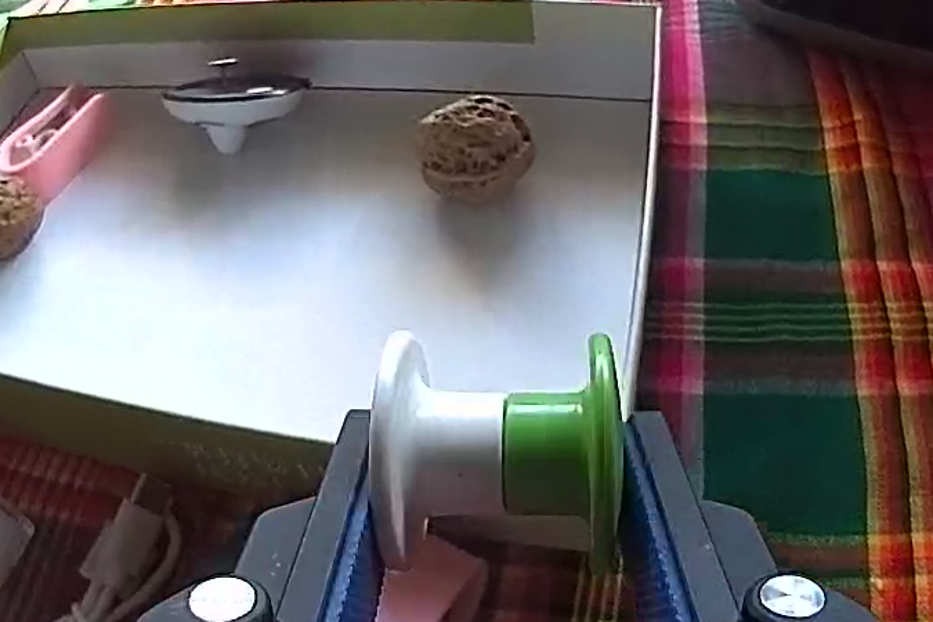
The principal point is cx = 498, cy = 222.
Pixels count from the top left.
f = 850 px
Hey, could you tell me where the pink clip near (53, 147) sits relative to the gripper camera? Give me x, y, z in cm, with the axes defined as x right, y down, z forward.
(-14.3, -2.4, 24.8)
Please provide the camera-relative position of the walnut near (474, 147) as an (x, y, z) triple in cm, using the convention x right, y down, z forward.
(-0.5, -1.9, 21.5)
